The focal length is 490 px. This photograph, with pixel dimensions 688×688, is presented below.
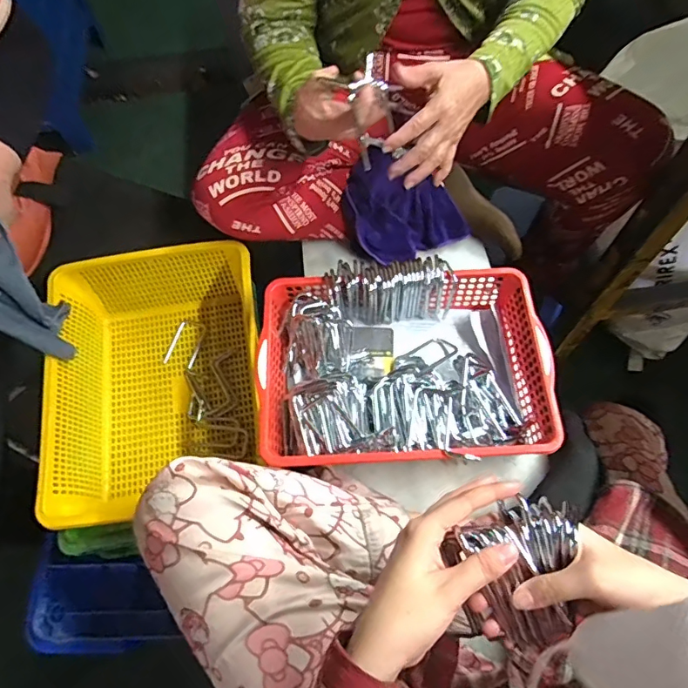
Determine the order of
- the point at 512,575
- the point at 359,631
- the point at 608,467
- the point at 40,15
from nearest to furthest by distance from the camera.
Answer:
1. the point at 359,631
2. the point at 512,575
3. the point at 608,467
4. the point at 40,15

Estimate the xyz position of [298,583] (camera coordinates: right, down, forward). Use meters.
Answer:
(-0.045, 0.235, 0.482)

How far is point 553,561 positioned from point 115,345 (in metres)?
0.74

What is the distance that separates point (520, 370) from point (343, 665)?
0.47 metres

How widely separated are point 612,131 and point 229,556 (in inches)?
28.66

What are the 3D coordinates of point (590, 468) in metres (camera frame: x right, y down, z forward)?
(0.305, 0.154, 0.597)

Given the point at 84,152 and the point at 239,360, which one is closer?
the point at 239,360

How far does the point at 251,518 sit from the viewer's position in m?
0.50

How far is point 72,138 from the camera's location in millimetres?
1468

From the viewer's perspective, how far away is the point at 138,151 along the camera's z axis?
5.201 ft

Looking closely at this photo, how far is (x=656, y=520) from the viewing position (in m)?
0.54

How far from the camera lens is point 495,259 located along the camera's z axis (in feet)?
2.63

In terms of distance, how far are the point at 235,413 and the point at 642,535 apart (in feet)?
1.90

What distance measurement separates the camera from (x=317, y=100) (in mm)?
567

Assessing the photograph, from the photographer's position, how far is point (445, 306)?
730mm

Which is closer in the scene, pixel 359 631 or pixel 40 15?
pixel 359 631

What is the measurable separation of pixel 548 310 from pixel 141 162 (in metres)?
1.33

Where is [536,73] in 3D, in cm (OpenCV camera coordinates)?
(29.2, -41.0, 73.1)

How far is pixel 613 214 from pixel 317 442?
0.56 metres

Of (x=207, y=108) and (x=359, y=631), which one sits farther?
(x=207, y=108)

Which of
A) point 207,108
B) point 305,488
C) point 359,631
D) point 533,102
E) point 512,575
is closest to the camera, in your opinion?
point 359,631

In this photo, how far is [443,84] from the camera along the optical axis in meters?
0.54

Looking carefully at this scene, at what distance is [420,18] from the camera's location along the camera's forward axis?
67.2 cm
